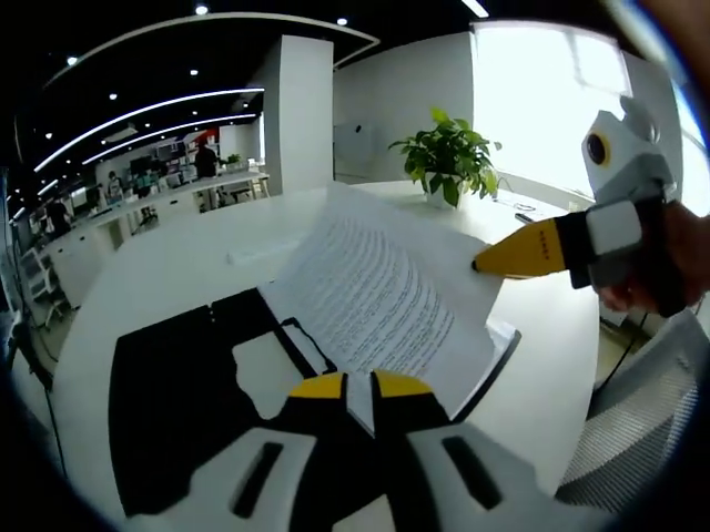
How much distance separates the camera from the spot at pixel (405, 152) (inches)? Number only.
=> 32.3
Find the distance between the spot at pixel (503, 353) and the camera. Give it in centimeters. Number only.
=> 21.7
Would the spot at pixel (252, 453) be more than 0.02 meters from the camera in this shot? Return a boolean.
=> true
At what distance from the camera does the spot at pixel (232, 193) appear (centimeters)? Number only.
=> 360.0
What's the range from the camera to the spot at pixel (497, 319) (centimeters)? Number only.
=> 25.5
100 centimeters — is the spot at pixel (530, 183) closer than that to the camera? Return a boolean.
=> false
